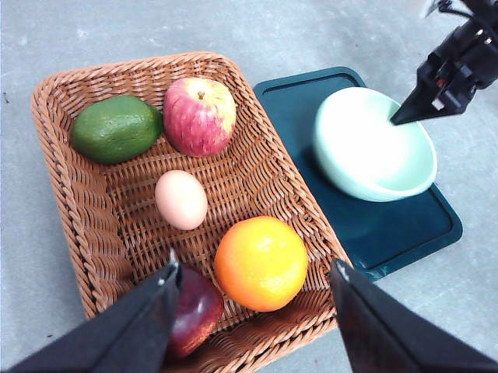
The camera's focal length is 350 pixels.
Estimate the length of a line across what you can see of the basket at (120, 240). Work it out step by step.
Actual span ≈ 19.7 cm
Edges: (68, 244), (303, 183)
Span in the image = √((303 - 68)² + (244 - 183)²) = 243 px
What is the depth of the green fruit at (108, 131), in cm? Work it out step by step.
Actual span ≈ 8.4 cm
Edges: (72, 145), (161, 113)
Span in the image = √((161 - 72)² + (145 - 113)²) = 95 px
Distance = focal length × actual span / span in the image = 350 × 8.4 / 95 = 30.9 cm
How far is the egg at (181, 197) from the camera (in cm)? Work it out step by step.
Actual span ≈ 5.4 cm
Edges: (181, 170), (181, 228)
Span in the image = 228 - 170 = 58 px
Distance = focal length × actual span / span in the image = 350 × 5.4 / 58 = 32.6 cm
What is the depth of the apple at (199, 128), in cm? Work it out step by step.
Actual span ≈ 7.6 cm
Edges: (199, 78), (199, 156)
Span in the image = 156 - 78 = 78 px
Distance = focal length × actual span / span in the image = 350 × 7.6 / 78 = 34.1 cm
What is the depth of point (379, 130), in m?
0.425
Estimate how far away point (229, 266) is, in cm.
27.7
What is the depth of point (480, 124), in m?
0.514
